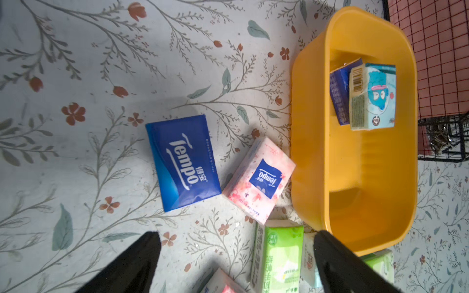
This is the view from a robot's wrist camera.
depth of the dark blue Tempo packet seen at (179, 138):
143 mm.
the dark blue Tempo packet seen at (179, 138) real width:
49 mm.
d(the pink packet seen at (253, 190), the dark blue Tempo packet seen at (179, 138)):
86 mm.
